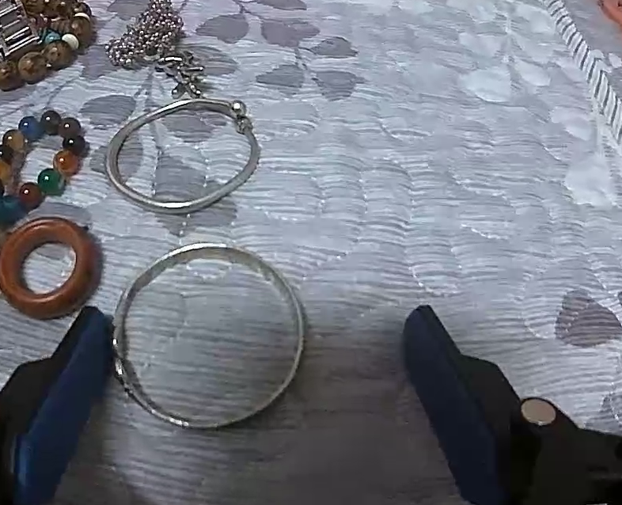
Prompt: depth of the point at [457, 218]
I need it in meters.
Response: 0.146 m

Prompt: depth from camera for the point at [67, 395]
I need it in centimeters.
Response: 8.3 cm

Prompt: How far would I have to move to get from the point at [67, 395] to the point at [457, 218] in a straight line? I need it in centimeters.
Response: 11.7 cm

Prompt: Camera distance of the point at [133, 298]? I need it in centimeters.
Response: 12.0 cm

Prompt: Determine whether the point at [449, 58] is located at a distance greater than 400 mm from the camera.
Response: no

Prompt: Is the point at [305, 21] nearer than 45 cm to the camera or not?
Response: yes

